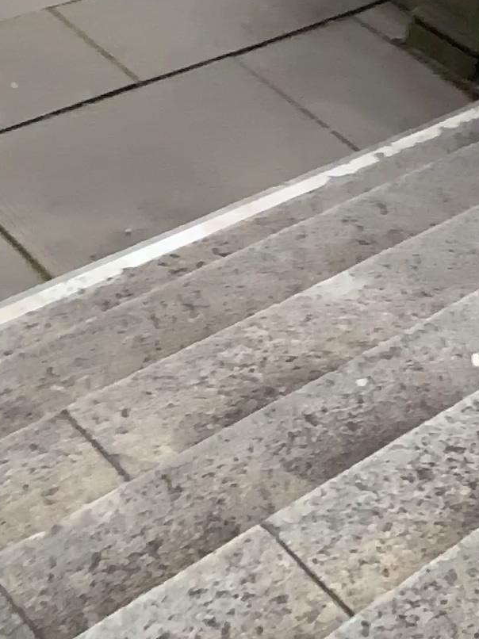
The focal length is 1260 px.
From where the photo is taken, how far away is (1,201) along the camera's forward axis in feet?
13.4

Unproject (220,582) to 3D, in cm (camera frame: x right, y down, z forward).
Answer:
(-3, 46, 222)

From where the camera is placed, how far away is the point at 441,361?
2945 mm

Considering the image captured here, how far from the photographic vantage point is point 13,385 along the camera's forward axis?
3125 mm

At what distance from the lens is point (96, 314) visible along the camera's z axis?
345cm

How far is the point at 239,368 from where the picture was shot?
304 cm

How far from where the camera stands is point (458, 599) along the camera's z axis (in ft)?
6.81

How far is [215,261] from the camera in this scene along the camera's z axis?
3.67m

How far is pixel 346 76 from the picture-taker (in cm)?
487

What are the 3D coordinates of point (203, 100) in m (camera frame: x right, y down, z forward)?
(-0.13, -0.81, 4.64)

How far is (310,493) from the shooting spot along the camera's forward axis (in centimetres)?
247

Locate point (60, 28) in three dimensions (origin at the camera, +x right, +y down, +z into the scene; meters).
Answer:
(-0.69, -1.12, 4.86)
